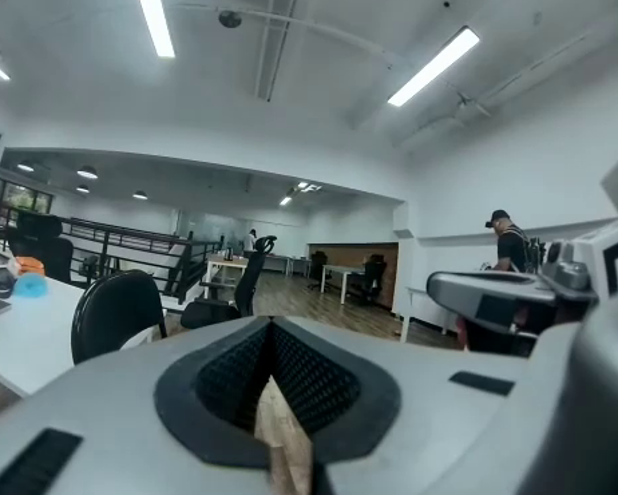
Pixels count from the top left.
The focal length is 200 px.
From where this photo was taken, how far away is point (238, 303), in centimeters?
160.8 cm

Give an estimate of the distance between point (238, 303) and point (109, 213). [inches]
221.3 in

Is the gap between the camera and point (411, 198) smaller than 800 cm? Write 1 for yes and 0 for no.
1

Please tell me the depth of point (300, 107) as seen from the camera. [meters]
3.098 m

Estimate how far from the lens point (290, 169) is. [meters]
3.056 m

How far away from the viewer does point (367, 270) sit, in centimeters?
450.5 cm

